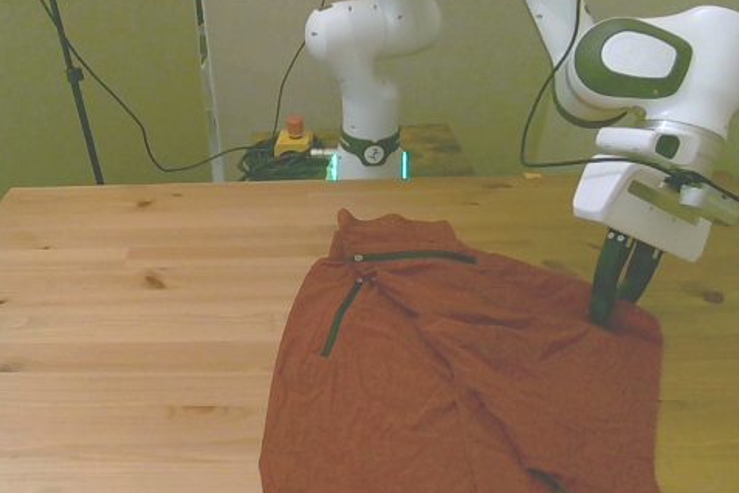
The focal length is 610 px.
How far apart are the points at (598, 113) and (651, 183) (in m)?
0.117
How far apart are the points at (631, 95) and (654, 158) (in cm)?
7.5
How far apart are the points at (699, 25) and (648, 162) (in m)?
0.157
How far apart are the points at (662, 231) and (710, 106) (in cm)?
13.6
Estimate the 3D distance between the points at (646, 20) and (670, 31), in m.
0.025
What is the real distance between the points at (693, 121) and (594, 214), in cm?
13.9
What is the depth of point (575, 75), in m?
0.661
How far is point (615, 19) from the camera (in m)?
0.640
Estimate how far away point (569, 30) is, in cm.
76.0
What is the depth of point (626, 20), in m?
0.633
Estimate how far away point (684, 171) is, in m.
0.628
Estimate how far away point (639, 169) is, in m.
0.613
